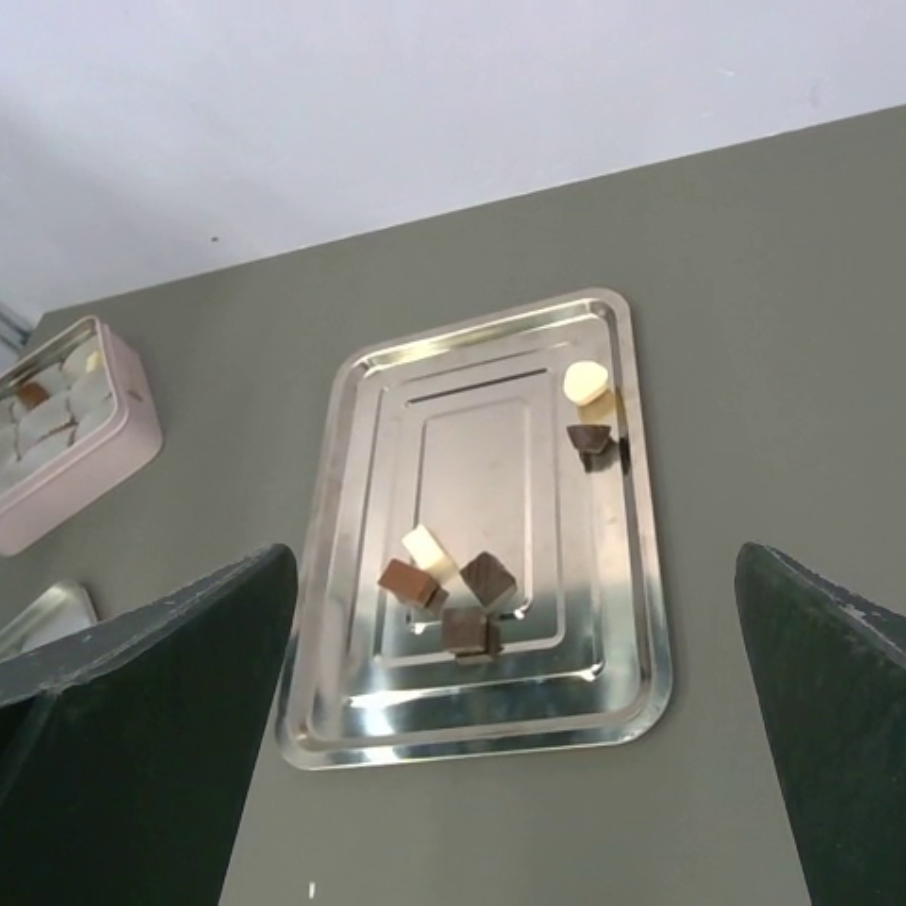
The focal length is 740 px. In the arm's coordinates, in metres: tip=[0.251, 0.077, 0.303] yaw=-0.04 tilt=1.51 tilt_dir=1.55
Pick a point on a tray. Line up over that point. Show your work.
Tray: at (446, 419)
Going straight down, the gripper lands at: (709, 823)
Gap right in the picture ≈ -0.162 m
Gap up in the picture ≈ 0.298 m
Picture right, in the arm's axes = (cos(yaw), sin(yaw)) = (cos(-0.04), sin(-0.04)) = (0.999, -0.040)
Picture up, in the arm's axes = (-sin(yaw), cos(yaw)) = (0.040, 0.999)
Move = gap right × picture right + gap up × picture up = -0.162 × (0.999, -0.040) + 0.298 × (0.040, 0.999) = (-0.150, 0.304) m
Target = tip + move = (0.251, 0.077) + (-0.150, 0.304) = (0.101, 0.381) m
Distance to move = √((-0.150)² + 0.304²) = 0.339 m
Lined up to begin with (within 0.02 m)? 0.339 ≥ 0.02, so no
